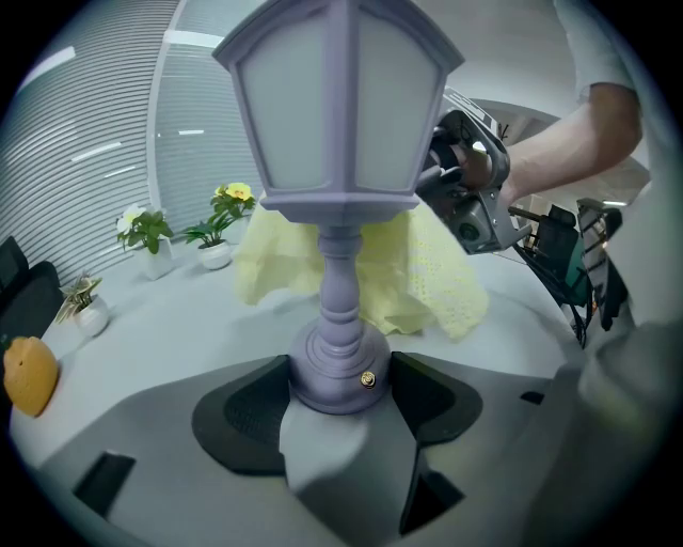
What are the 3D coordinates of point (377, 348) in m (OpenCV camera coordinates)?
(0.020, 0.042, 0.085)

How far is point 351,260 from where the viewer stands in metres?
0.063

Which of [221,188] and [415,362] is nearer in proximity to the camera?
[415,362]

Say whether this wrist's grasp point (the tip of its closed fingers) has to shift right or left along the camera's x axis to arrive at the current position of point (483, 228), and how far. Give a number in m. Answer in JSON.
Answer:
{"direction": "right", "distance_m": 0.096}

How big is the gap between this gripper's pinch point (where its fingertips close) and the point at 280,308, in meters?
0.096

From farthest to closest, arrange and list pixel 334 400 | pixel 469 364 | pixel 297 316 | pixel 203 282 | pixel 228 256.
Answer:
pixel 228 256
pixel 203 282
pixel 297 316
pixel 469 364
pixel 334 400

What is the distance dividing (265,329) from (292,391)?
65 mm

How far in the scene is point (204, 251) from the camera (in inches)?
8.68

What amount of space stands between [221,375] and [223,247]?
26.4cm

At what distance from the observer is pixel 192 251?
0.349m

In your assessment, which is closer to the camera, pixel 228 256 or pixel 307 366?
pixel 307 366

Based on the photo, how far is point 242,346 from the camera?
0.391 ft

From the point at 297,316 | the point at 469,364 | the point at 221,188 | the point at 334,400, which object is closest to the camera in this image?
the point at 334,400

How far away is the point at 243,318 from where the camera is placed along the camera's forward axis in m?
0.149

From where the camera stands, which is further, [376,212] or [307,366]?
[307,366]

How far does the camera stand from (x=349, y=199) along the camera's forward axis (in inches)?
1.61

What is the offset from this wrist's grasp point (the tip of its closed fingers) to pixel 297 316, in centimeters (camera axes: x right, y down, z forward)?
(-5.3, -1.0, 4.7)

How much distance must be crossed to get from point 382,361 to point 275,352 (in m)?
0.086

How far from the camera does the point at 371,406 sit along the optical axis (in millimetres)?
83

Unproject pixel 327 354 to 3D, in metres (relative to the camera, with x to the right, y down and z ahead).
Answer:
(-0.007, 0.039, 0.074)

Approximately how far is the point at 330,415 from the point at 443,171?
0.555ft

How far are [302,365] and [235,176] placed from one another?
0.838 metres

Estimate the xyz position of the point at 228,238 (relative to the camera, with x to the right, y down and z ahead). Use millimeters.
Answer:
(-308, -97, 381)

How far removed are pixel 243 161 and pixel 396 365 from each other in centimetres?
89.8

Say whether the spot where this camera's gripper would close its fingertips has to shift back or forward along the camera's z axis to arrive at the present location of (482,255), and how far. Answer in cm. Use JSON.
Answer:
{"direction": "forward", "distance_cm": 22.7}

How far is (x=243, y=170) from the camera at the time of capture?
598 mm

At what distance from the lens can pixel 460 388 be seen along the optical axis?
41 mm
